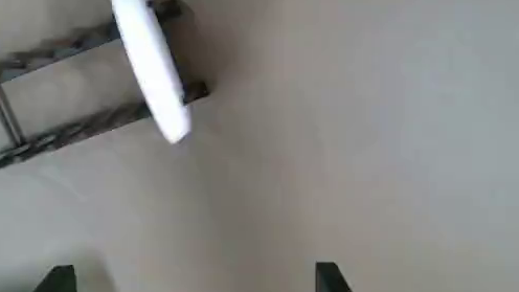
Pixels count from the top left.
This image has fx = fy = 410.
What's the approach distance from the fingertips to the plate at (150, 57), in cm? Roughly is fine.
Around 20 cm.
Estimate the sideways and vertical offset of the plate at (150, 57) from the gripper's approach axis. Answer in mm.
Left: 54 mm and up: 89 mm.
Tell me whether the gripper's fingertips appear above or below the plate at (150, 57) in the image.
Below.
